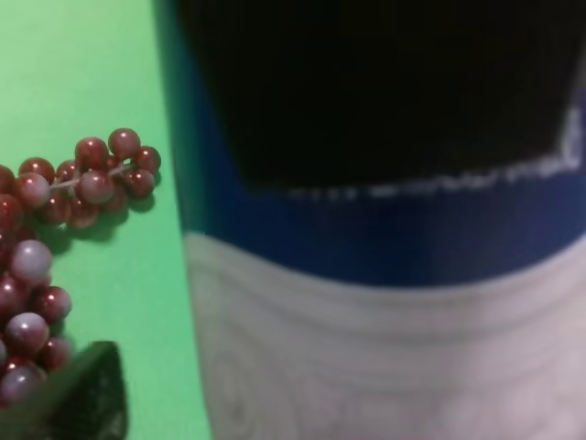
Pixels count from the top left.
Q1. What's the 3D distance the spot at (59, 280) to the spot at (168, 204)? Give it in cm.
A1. 8.1 centimeters

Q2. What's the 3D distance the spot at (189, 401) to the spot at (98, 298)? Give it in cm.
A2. 7.5 centimeters

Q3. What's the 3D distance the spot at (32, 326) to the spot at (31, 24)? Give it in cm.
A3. 25.6 centimeters

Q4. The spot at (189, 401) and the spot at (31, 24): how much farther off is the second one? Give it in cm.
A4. 11.0 centimeters

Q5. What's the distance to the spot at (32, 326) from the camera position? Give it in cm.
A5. 25.0 centimeters

